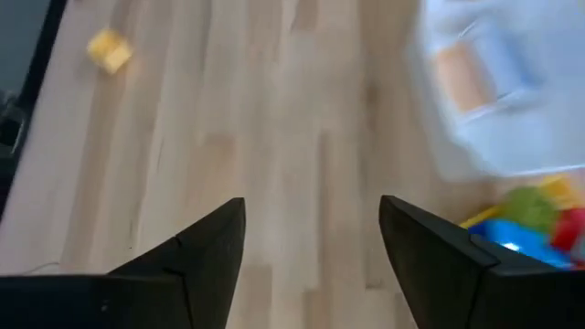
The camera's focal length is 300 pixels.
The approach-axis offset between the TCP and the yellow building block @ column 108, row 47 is 25.5 centimeters.
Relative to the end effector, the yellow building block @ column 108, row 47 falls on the left.
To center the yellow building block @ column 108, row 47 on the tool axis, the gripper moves 21.3 centimeters left and 6.1 centimeters up.
